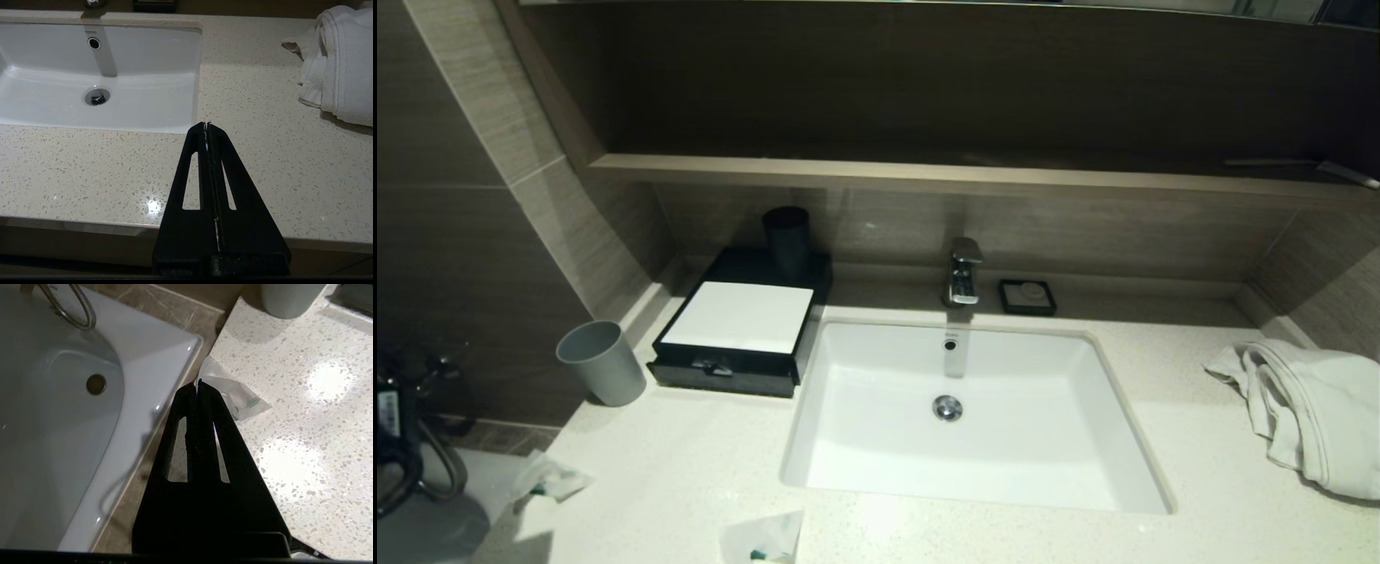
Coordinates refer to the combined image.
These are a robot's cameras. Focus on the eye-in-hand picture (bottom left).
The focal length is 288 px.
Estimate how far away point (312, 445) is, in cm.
31.1
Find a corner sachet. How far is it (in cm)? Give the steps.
Location: (243, 399)
Opposite edges: (200, 369), (256, 415)
Size in pixels = √((256 − 200)² + (415 − 369)²) = 72 px
Real size ≈ 8.1 cm
Distance = focal length × real size ÷ size in pixels = 288 × 8.1 ÷ 72 = 32.4 cm
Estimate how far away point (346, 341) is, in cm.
32.0
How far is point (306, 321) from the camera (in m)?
0.332
